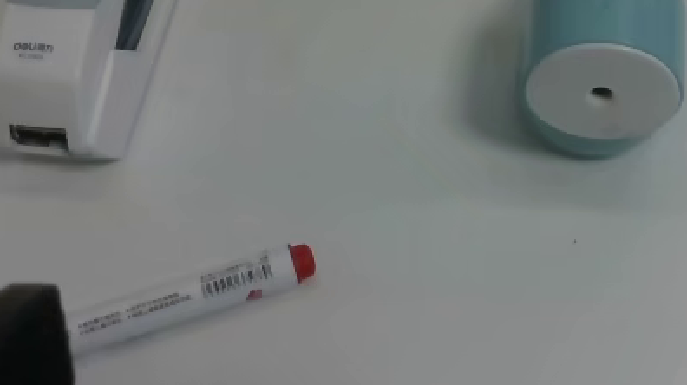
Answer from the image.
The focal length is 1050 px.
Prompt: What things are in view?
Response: A stapler, a marker and a pencil sharpener

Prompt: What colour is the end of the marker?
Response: Red

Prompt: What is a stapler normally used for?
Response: Fastening sheets of paper together

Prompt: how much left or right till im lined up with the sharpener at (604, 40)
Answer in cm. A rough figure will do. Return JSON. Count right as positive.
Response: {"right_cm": 5}

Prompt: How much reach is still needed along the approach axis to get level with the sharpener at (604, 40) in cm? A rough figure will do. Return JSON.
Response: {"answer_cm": 25}

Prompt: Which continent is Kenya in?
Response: Africa

